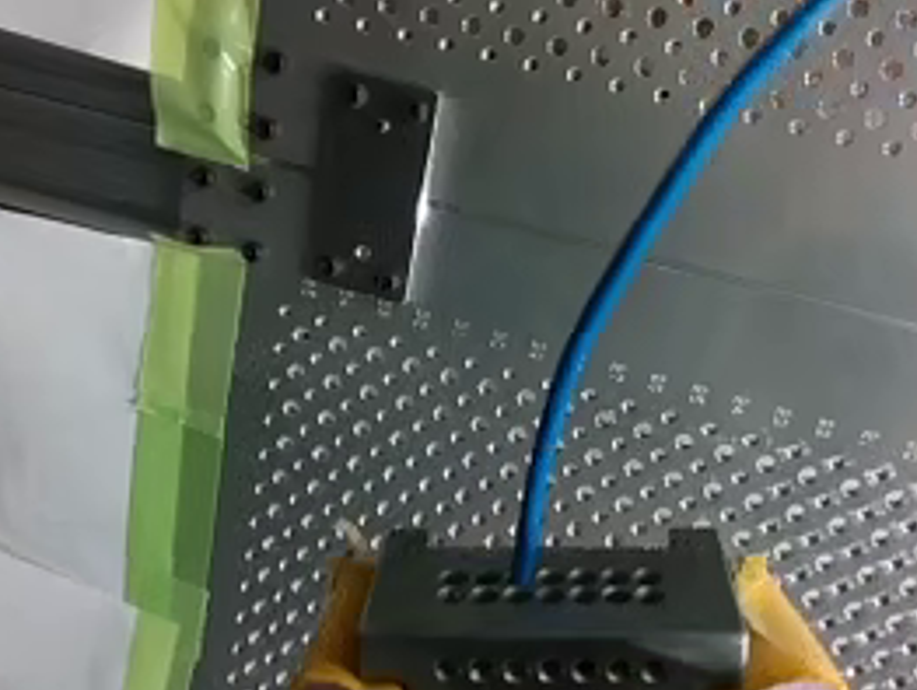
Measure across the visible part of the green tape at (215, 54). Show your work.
Physical span ≈ 4.7 cm
Edges: (153, 75), (251, 82)
Apparent span = sqrt((251 - 153)^2 + (82 - 75)^2) = 98 px
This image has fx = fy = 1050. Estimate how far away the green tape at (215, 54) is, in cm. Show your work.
Distance from the camera = focal length * physical span / apparent span = 1050 * 4.7 / 98 = 50.4 cm
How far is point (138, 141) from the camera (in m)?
0.53
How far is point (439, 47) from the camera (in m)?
0.48
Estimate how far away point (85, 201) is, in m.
0.55
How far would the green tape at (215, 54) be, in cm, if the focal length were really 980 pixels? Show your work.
Distance from the camera = focal length * physical span / apparent span = 980 * 4.7 / 98 = 47.0 cm
